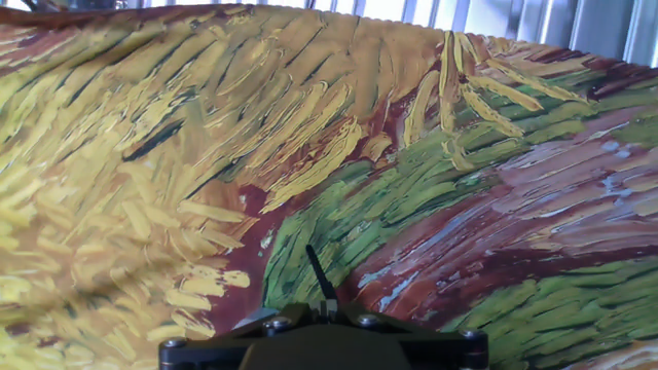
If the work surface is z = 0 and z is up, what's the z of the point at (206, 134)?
0.0 cm
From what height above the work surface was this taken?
36.3 cm
